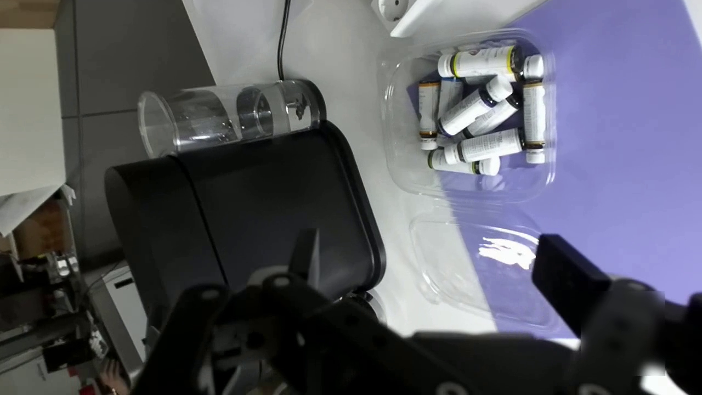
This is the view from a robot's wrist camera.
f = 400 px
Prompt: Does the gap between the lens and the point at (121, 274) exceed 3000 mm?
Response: nope

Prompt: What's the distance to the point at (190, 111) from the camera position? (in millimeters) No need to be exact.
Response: approx. 480 mm

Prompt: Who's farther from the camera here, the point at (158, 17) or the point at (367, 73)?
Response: the point at (158, 17)

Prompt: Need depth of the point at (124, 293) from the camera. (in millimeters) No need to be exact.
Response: approx. 1951 mm

